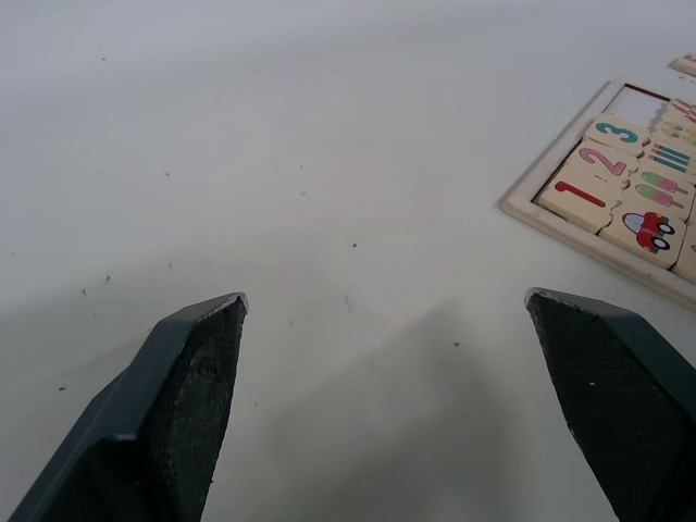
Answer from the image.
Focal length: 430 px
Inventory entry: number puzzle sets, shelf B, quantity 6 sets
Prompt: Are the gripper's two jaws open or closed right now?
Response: The gripper's jaws are open, with a wide gap between them.

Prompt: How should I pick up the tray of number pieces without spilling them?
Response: Keep it level and lift it gently by its frame.

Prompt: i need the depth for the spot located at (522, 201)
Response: 17.9 cm

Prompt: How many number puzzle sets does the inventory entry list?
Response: The entry lists 6 sets.

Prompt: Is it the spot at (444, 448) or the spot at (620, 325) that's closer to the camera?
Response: the spot at (620, 325)

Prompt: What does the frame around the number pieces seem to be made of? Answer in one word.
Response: Wood

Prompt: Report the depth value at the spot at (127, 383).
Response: 6.2 cm

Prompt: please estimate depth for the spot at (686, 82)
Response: 31.1 cm

